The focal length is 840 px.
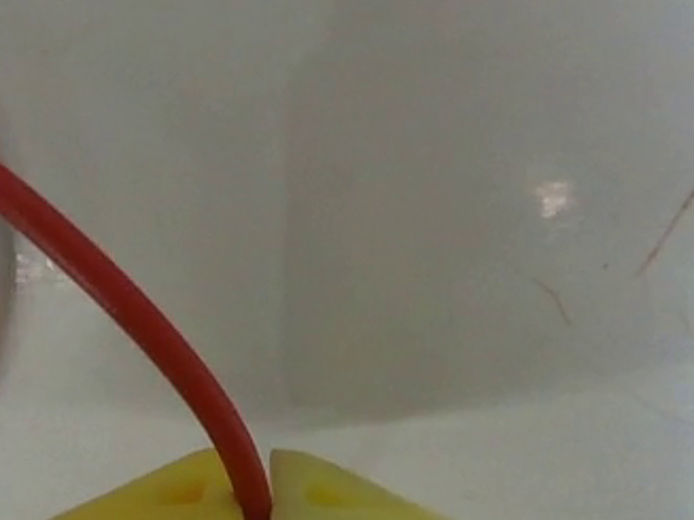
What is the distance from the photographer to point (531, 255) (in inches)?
3.69

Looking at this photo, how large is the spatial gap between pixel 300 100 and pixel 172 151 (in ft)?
0.046

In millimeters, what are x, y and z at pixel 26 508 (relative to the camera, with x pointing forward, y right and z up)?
(108, -42, -33)

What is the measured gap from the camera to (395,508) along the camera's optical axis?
8.1 cm

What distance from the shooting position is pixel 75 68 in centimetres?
7.8

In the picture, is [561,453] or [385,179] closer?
[385,179]

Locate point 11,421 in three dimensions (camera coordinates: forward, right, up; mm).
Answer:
(100, -41, -20)

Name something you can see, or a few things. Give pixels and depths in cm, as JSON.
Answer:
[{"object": "desk", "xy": [527, 7], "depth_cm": 8.0}]

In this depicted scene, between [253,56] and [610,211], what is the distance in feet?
0.135

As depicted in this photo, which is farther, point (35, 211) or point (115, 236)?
point (115, 236)

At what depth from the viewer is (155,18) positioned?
77mm

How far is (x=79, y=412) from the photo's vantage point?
0.328ft

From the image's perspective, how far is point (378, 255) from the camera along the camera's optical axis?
0.092 m

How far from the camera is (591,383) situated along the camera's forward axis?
4.08 inches

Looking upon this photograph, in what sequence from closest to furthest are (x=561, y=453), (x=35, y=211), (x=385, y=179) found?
(x=35, y=211), (x=385, y=179), (x=561, y=453)

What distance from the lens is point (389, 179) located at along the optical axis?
88 millimetres
